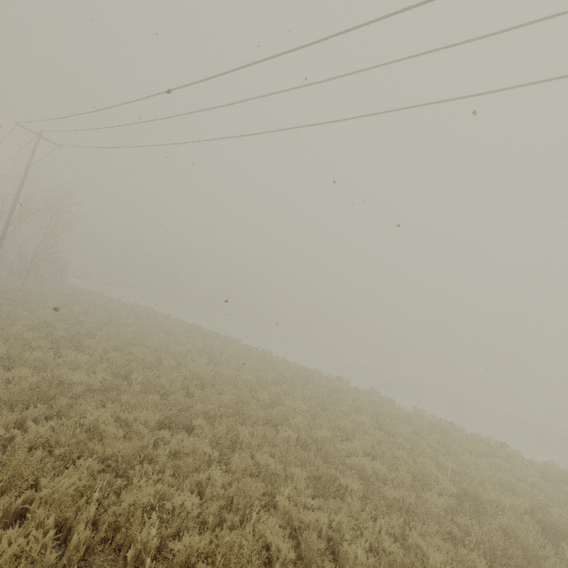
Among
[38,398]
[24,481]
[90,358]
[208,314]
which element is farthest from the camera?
[208,314]

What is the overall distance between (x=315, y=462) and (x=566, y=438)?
2611 centimetres

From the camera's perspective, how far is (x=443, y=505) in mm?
6867

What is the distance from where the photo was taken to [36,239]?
32.8 metres

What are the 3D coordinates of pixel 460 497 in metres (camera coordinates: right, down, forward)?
(4.81, 5.83, 7.76)

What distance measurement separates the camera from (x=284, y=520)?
4910 mm

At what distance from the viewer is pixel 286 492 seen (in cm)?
560

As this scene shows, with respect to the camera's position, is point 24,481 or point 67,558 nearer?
point 67,558

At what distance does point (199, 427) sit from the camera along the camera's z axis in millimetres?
7512

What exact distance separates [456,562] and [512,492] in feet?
19.4

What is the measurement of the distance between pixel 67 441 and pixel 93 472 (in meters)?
0.97

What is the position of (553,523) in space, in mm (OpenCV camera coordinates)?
(6446, 5724, 6797)

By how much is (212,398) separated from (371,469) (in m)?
5.03

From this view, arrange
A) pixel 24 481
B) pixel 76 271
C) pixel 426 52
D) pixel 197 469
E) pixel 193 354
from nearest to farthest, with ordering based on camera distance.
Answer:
1. pixel 24 481
2. pixel 197 469
3. pixel 426 52
4. pixel 193 354
5. pixel 76 271

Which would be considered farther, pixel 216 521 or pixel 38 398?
pixel 38 398

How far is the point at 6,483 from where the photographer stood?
13.3 ft

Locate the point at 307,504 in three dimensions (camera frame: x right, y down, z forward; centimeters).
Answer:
(47, 439, 565)

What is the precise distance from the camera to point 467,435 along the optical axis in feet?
41.9

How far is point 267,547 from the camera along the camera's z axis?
452 cm
